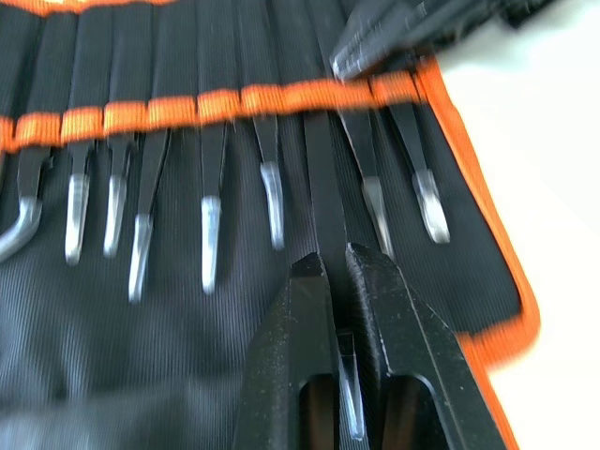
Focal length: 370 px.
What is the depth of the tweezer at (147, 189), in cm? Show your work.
Physical size ≈ 5.4 cm
Endpoints: (129, 298), (158, 131)
Size in pixels = √((158 - 129)² + (298 - 131)²) = 169 px
Distance from the camera = focal length · physical size / size in pixels = 370 · 5.4 / 169 = 11.8 cm
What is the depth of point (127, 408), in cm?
9.2
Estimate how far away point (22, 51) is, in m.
0.131
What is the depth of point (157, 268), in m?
0.108
